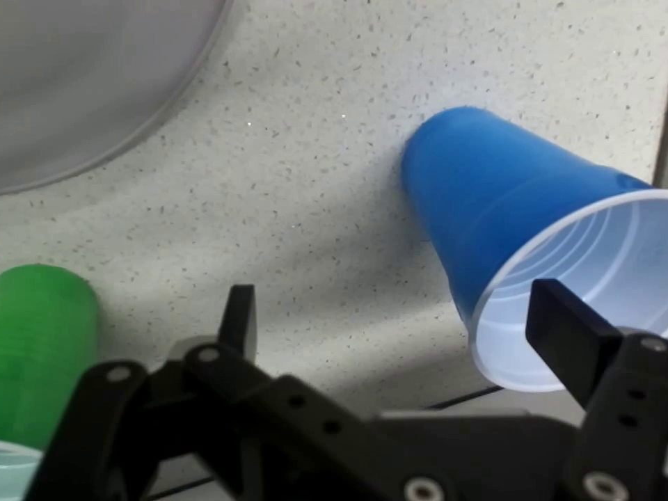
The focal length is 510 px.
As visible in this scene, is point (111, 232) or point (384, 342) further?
point (384, 342)

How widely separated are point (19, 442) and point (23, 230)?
0.120m

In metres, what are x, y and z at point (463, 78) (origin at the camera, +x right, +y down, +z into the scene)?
(0.063, -0.084, 0.253)

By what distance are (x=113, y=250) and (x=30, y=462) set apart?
108 mm

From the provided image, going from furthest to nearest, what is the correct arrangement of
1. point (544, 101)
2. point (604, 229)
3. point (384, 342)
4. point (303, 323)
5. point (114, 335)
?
1. point (384, 342)
2. point (303, 323)
3. point (114, 335)
4. point (544, 101)
5. point (604, 229)

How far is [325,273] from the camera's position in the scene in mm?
304

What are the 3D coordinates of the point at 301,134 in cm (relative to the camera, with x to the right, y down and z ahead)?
(-1.6, -5.7, 24.9)

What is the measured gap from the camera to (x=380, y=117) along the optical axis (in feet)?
0.833

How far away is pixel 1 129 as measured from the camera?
208 millimetres

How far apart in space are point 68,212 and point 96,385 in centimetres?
17.2

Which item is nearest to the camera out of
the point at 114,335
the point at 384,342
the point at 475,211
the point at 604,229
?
the point at 475,211

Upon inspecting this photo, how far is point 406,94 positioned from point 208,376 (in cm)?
19.0

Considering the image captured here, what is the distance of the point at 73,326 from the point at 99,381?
154mm

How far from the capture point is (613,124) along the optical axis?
290 millimetres

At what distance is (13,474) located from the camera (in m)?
0.228

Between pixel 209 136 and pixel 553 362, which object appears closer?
pixel 553 362

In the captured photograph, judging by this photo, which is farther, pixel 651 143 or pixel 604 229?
pixel 651 143

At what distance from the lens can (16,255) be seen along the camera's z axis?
0.249m

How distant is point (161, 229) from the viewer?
0.856 feet

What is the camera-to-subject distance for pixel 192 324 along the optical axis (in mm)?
302

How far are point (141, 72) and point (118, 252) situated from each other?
0.101m

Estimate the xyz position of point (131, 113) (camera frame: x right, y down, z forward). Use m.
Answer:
(-0.087, -0.059, 0.211)

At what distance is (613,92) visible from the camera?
278mm
